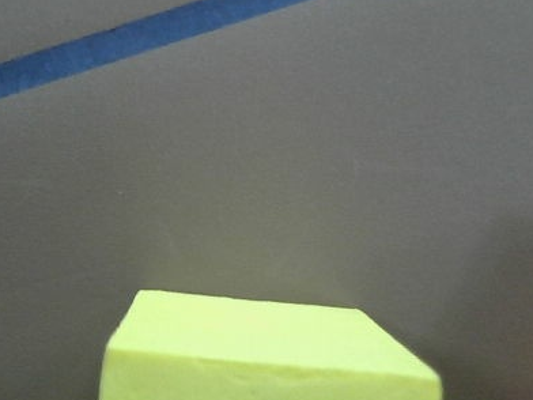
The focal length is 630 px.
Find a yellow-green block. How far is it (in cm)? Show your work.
Position in the image: (200, 368)
Endpoints: (104, 365), (426, 365)
Size in the image = 426 - 104 = 322 px
Real size: about 6.4 cm
Distance from the camera = focal length * real size / size in the image = 630 * 6.4 / 322 = 12.5 cm
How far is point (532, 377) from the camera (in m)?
0.17
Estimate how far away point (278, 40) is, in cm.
18.2
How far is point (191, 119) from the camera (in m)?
0.18
